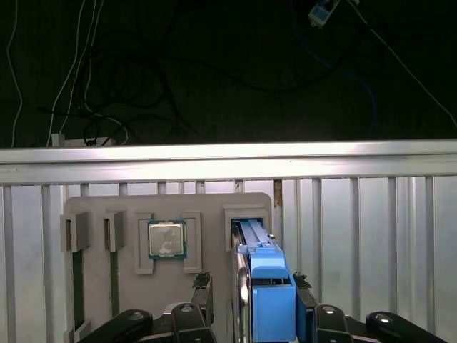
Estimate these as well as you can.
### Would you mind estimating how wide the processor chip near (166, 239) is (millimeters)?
36

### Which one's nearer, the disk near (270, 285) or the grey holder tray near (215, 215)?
disk

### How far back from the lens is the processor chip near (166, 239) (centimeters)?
27.0

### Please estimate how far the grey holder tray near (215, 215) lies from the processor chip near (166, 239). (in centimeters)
5.2

